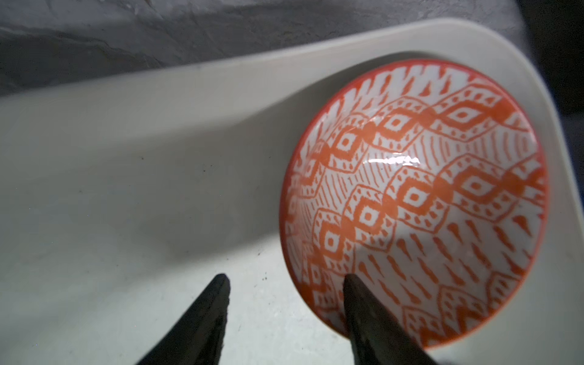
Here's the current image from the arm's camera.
<question>What's the remaining forward stroke to the orange plate located at [414, 199]? Answer in cm. Tell me briefly.</question>
<answer>3.1 cm along the approach axis.</answer>
<question>which direction should the robot hand go, and how much, to face the orange plate located at [414, 199] straight on
Answer in cm. Tell me briefly.</question>
<answer>7.1 cm to the right and 2.5 cm up, then it's aligned.</answer>
